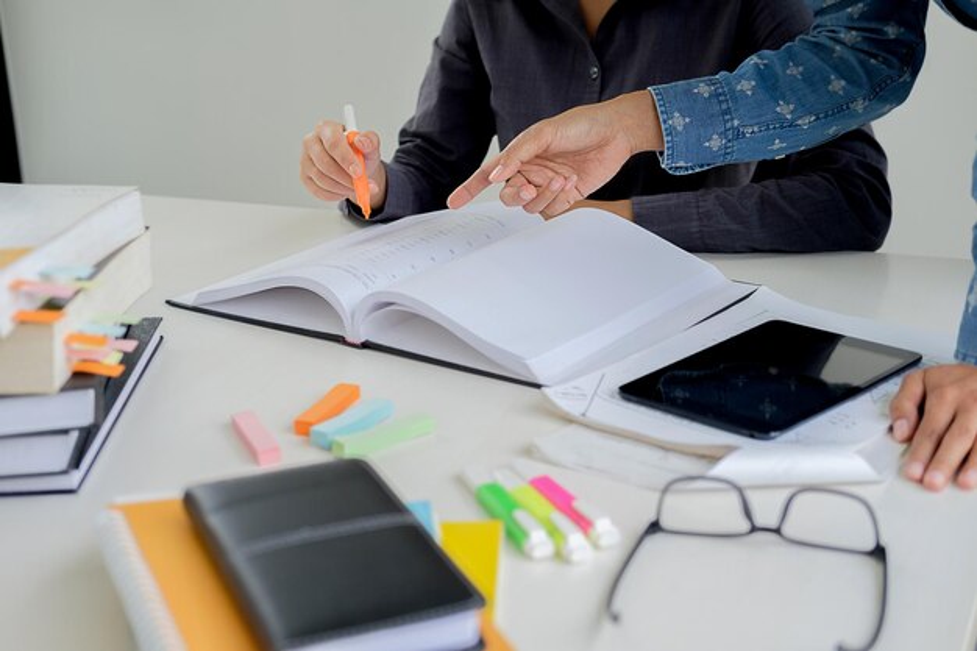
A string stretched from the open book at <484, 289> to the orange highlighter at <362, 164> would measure 0.26 m.
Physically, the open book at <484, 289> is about 0.42 m in length.
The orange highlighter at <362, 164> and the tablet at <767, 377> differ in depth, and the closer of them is the tablet.
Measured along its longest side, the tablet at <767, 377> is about 0.20 m.
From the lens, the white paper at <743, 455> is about 1.07 m away.
